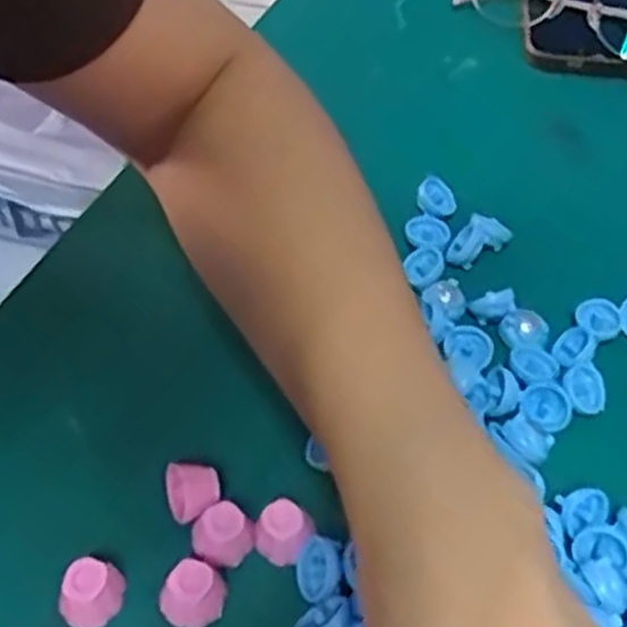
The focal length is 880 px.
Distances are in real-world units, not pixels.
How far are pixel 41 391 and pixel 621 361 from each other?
226 mm

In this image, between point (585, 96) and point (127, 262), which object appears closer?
point (127, 262)

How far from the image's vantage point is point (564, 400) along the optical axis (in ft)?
1.074

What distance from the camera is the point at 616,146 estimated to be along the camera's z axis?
43.0 cm

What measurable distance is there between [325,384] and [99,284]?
148mm

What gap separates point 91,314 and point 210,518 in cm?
10.2

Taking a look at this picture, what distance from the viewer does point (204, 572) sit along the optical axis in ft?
0.938

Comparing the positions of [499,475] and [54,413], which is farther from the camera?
[54,413]

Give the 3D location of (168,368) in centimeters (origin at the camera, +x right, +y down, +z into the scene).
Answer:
(-5.5, 2.1, 34.4)

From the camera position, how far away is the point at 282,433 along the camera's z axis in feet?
1.078

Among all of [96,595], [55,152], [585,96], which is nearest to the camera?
[96,595]

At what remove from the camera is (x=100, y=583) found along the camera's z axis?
28.4cm

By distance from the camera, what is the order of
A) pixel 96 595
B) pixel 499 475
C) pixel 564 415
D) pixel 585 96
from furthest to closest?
pixel 585 96
pixel 564 415
pixel 96 595
pixel 499 475

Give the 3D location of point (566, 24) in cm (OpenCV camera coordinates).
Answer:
(13.7, -15.7, 46.7)

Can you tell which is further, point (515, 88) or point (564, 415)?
point (515, 88)

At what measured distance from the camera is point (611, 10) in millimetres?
467

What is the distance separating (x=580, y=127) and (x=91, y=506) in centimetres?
29.6

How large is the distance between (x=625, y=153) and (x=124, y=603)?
30.5cm

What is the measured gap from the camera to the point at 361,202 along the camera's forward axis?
0.290 meters

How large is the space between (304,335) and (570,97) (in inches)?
10.78

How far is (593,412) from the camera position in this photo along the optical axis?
0.334 meters

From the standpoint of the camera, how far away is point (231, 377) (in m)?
0.344

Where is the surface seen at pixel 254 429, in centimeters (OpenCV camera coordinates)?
(-2.1, 4.2, 32.9)
